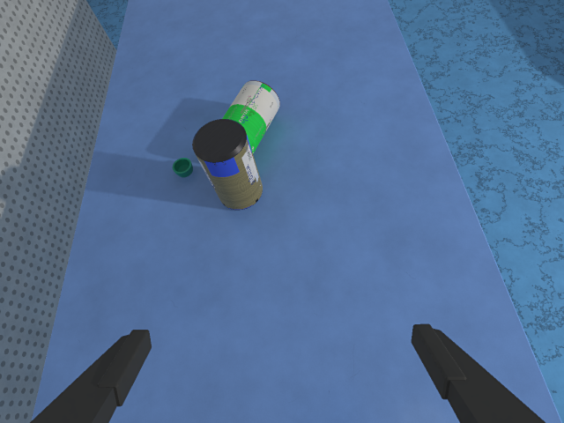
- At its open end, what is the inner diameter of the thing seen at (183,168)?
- 25 millimetres.
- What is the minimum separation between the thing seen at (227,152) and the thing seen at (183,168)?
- 56 millimetres.
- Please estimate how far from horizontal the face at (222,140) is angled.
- 0°.
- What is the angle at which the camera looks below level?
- 61°.
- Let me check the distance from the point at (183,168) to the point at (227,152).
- 177 millimetres.
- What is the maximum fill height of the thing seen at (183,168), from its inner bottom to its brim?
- 12 millimetres.
